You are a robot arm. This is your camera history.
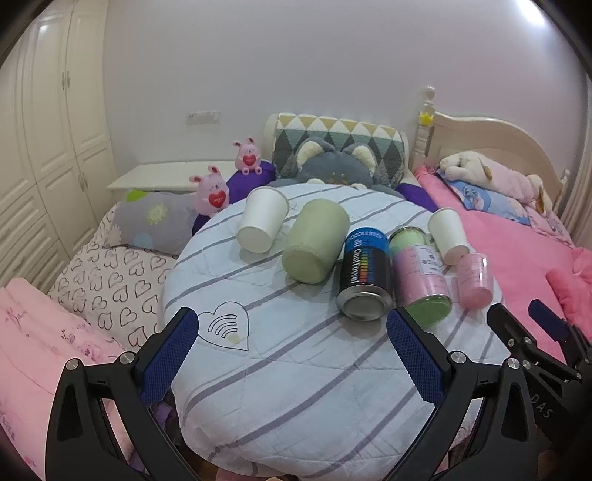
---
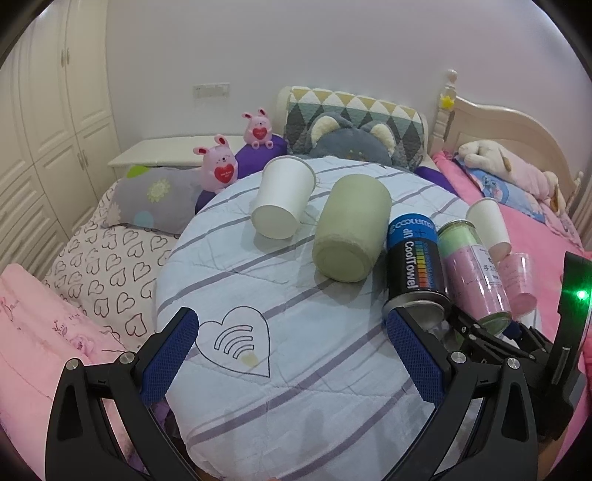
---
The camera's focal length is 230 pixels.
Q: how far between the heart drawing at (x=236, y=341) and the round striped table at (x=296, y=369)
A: 0.053m
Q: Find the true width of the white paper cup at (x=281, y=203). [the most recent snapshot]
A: 0.056m
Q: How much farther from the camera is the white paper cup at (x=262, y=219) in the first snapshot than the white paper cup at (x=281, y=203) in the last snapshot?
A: 0.080m
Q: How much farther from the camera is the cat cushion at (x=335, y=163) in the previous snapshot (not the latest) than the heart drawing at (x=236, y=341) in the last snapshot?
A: 0.739m
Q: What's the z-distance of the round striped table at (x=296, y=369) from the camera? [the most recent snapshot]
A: 0.156m
